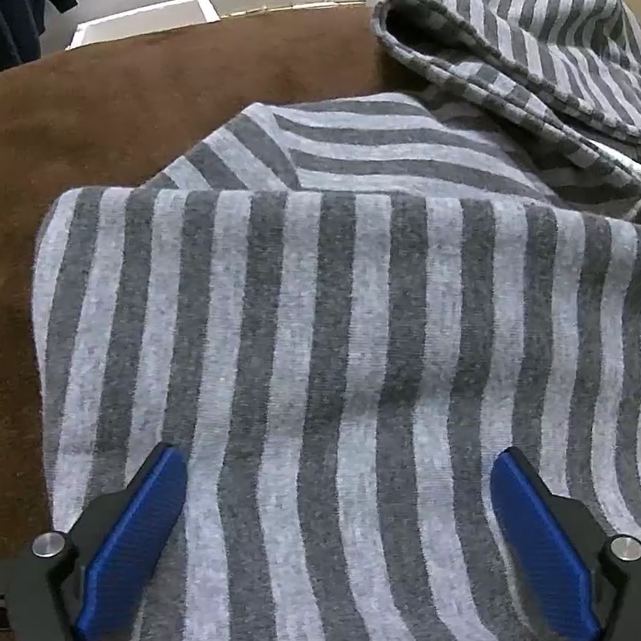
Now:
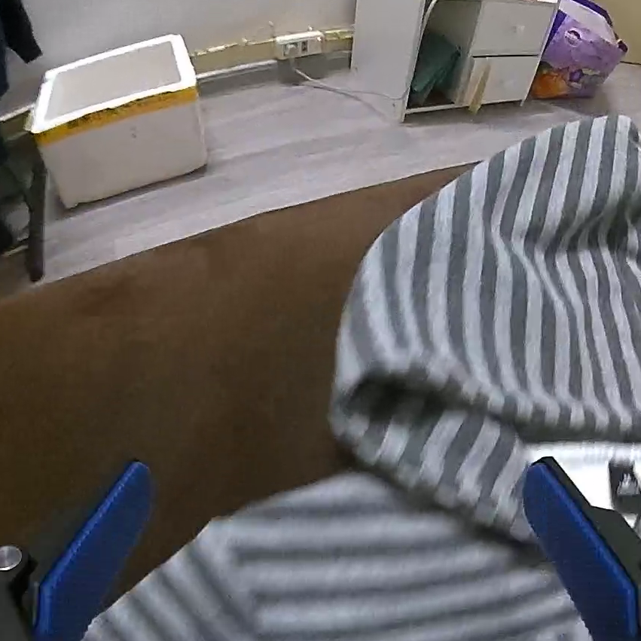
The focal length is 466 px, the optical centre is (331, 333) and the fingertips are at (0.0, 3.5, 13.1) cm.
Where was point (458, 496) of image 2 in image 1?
[487, 93]
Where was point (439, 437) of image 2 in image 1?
[464, 66]
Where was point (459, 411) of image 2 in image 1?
[477, 59]
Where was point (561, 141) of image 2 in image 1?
out of view
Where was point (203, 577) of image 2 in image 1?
[244, 136]
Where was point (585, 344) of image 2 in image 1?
[582, 85]
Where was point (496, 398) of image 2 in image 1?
[507, 57]
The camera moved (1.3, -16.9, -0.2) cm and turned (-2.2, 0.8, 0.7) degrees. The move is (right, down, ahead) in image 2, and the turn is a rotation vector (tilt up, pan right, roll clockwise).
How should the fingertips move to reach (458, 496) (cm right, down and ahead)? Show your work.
Match in image 1: (487, 93)
Lens distortion: too large to triangulate
Depth by eye ≈ 16.7 cm
Right of the camera ≈ 4.9 cm
Down from the camera ≈ 6.3 cm
From the fingertips = (right, down, depth) − fingertips = (4.9, 6.3, 16.7) − (0.0, 3.5, 13.1) = (4.9, 2.8, 3.6) cm
Between the fingers? no
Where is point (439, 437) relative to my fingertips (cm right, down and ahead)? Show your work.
Match in image 1: (464, 66)
Lens distortion: too large to triangulate
Depth by eye ≈ 17.8 cm
Right of the camera ≈ 4.3 cm
Down from the camera ≈ 4.1 cm
From the fingertips = (right, down, depth) − fingertips = (4.3, 4.1, 17.8) − (0.0, 3.5, 13.1) = (4.3, 0.6, 4.7) cm
Between the fingers? no
